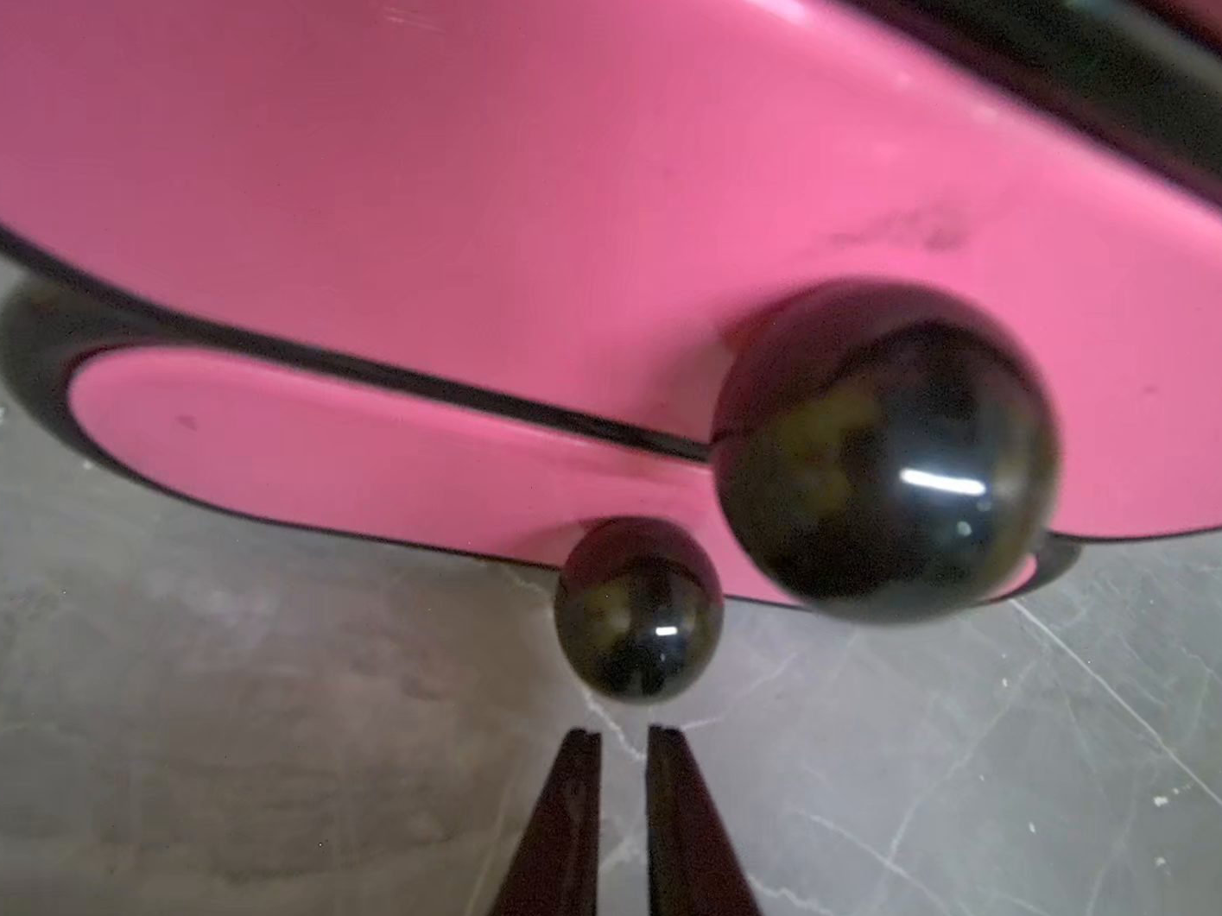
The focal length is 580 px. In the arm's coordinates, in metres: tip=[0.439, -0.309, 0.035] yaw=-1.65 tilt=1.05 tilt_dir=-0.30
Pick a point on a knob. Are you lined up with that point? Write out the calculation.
Knob: at (637, 597)
Going straight down, the gripper lands at: (560, 769)
Offset right in the picture ≈ -0.002 m
Offset up in the picture ≈ 0.022 m
Picture right, in the arm's axes = (cos(yaw), sin(yaw)) = (cos(-1.65), sin(-1.65)) = (-0.079, -0.997)
Picture up, in the arm's axes = (-sin(yaw), cos(yaw)) = (0.997, -0.079)
Move = offset right × picture right + offset up × picture up = -0.002 × (-0.079, -0.997) + 0.022 × (0.997, -0.079) = (0.022, 0.000) m
Target = tip + move = (0.439, -0.309) + (0.022, 0.000) = (0.461, -0.309) m
Distance to move = √(0.022² + 0.000²) = 0.022 m
Lined up (within 0.02 m)? 0.022 ≥ 0.02, so no
